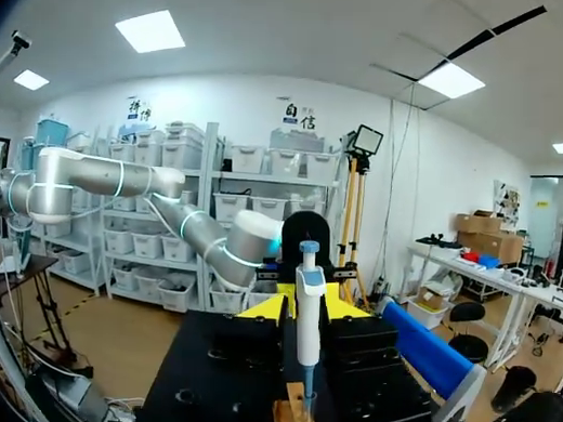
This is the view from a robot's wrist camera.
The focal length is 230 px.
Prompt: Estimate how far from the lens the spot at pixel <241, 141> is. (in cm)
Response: I'd say 238 cm.

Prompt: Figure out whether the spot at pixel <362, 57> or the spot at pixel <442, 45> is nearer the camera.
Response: That would be the spot at pixel <442, 45>.

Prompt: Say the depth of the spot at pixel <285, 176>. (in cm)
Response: 192 cm.

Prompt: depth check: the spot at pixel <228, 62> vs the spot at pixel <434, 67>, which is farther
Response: I think the spot at pixel <228, 62>.

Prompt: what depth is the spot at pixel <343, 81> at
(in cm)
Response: I'd estimate 233 cm.

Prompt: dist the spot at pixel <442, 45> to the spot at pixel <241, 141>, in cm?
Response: Straight line: 223 cm.

